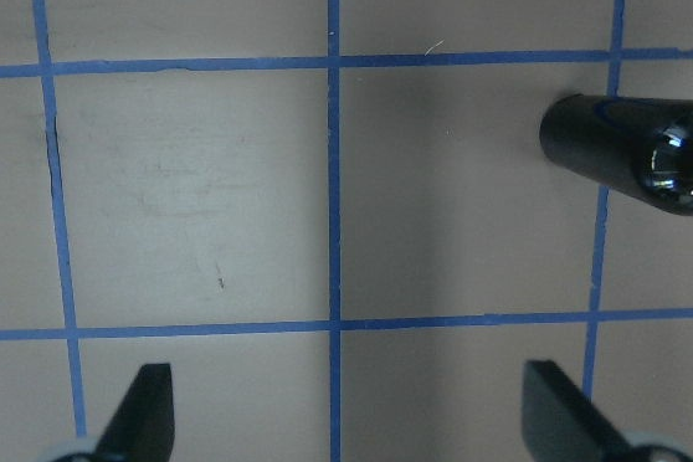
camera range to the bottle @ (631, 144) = 0.36 m
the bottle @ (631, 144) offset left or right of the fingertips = 0.20 m to the right
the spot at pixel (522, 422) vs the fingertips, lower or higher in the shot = Lower
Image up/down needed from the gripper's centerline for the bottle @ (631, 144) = Up
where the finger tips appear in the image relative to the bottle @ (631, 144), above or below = Below
